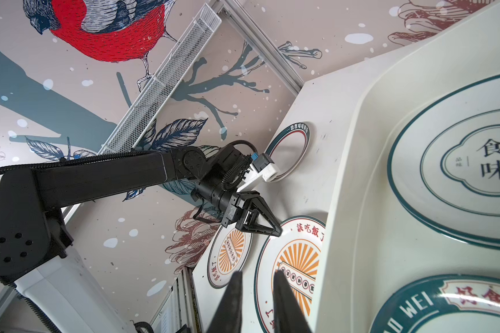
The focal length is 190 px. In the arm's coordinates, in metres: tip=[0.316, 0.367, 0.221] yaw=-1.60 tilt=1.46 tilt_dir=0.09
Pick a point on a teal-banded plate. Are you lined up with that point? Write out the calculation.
Teal-banded plate: pixel (460, 166)
Spot straight below the gripper: below the image
Error right in the image ≈ 0.136 m
Error up in the image ≈ 0.123 m
Image right, in the arm's axes = (cos(yaw), sin(yaw)) = (cos(-1.60), sin(-1.60)) = (-0.029, -1.000)
Image up, in the arm's axes = (-sin(yaw), cos(yaw)) = (1.000, -0.029)
Move = error right × image right + error up × image up = 0.136 × (-0.029, -1.000) + 0.123 × (1.000, -0.029) = (0.119, -0.140) m
Goal = tip + move = (0.316, 0.367) + (0.119, -0.140) = (0.435, 0.227) m
Length of the move = √(0.119² + (-0.140)²) = 0.184 m
Lined up (within 0.02 m)? 0.184 ≥ 0.02, so no
